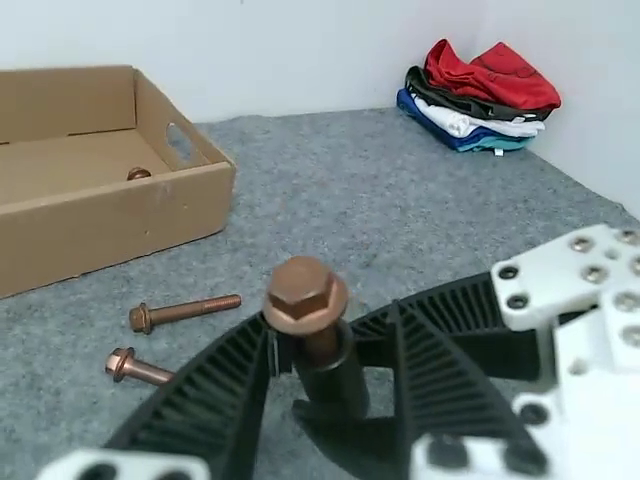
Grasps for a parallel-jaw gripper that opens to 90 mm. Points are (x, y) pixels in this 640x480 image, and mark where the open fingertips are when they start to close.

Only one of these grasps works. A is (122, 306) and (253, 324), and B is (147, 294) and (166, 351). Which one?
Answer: B

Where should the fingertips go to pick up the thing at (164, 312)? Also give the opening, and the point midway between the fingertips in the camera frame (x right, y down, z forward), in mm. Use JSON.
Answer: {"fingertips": [[183, 297], [193, 330]], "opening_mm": 30, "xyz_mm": [-90, 51, 313]}

